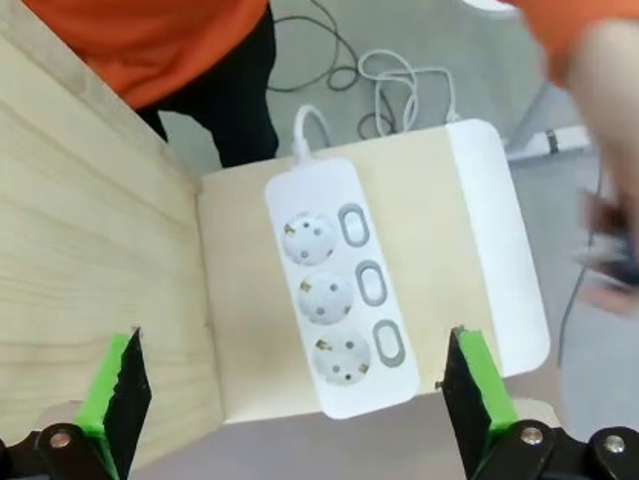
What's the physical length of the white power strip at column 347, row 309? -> 7.0 inches
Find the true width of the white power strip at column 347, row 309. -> 2.6 inches
